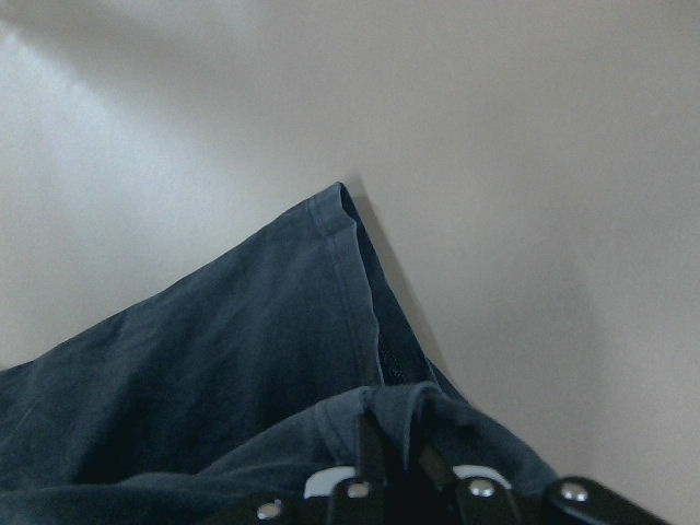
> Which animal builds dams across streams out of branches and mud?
The beaver
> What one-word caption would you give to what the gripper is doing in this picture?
Grasping
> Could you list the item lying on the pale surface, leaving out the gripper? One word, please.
Cloth
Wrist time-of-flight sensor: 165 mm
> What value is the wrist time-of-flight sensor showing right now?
The wrist time-of-flight sensor reads 165 mm.
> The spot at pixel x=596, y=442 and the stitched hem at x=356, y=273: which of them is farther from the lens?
For the spot at pixel x=596, y=442 versus the stitched hem at x=356, y=273, the deeper object is the stitched hem at x=356, y=273.
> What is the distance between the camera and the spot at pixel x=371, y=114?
From the look of it, the spot at pixel x=371, y=114 is 31.8 centimetres from the camera.
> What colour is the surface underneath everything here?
The surface is a pale greyish white.
